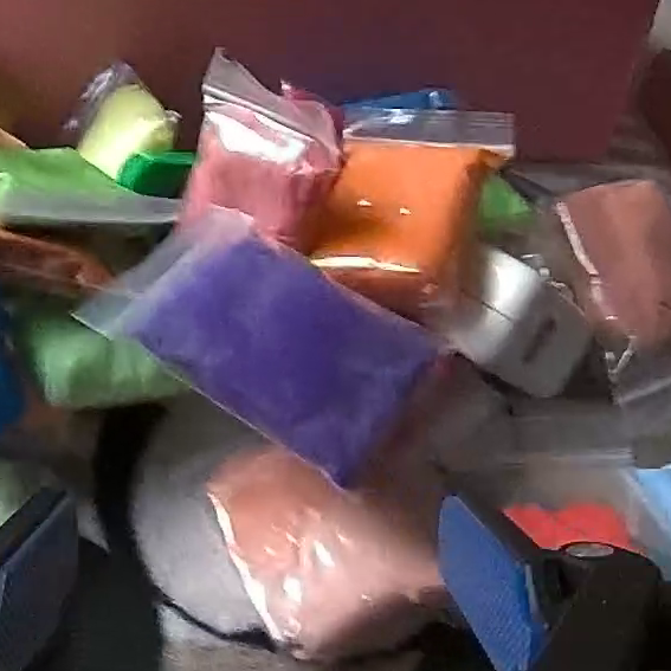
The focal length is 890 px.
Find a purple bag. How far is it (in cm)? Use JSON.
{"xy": [285, 353], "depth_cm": 18.4}
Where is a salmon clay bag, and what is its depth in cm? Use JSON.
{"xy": [327, 548], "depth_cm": 17.9}
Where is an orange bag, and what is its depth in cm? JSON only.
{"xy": [404, 217], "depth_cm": 21.3}
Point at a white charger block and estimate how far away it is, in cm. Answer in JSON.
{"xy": [522, 323], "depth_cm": 20.9}
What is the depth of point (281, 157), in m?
0.21
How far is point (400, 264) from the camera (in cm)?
20.4
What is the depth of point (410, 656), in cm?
17.8
